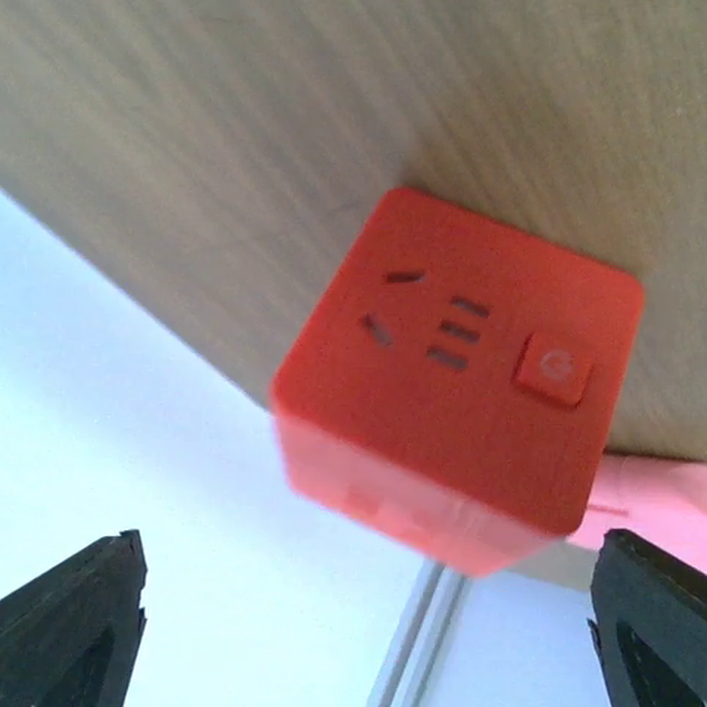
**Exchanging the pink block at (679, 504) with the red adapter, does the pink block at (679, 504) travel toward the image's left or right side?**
left

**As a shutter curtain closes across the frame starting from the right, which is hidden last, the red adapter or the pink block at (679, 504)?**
the red adapter

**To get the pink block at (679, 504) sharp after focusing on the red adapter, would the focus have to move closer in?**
no

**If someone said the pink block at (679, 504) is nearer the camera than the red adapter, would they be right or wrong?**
wrong

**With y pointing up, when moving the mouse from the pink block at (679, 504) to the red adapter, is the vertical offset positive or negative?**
positive

